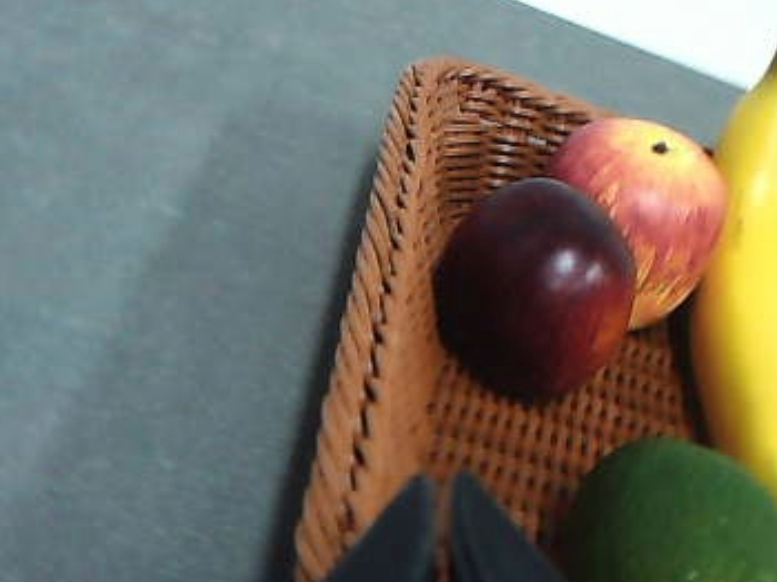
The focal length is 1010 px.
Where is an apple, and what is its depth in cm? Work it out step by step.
Position in the image: (649, 203)
Edges: (607, 118), (694, 286)
Apparent span = √((694 − 607)² + (286 − 118)²) = 189 px
Real span ≈ 6.8 cm
Depth = focal length × real span / apparent span = 1010 × 6.8 / 189 = 36.3 cm
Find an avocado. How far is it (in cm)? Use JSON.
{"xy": [687, 576], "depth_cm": 21.9}
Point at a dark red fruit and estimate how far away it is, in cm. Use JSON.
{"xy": [536, 289], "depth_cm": 29.7}
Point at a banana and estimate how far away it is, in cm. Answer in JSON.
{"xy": [760, 305], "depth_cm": 34.7}
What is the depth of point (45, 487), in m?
0.245
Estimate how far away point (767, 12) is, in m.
0.693
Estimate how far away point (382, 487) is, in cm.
20.5
